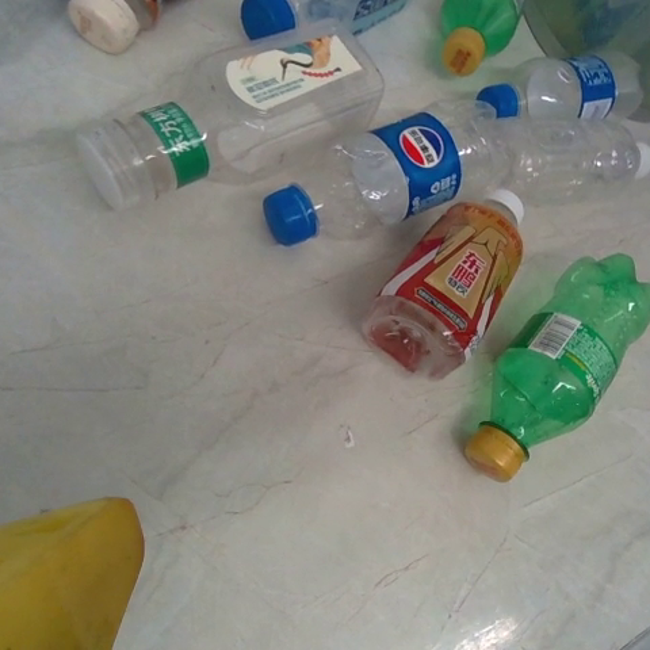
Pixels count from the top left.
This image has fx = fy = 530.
Which side of the image should the green bottle at (565, 355) move toward to become horizontally centred? Answer in JSON.
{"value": "left"}
relative to the green bottle at (565, 355), is the brown-labelled bottle at (450, 278) left or right in the picture? Answer in JSON.
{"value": "left"}
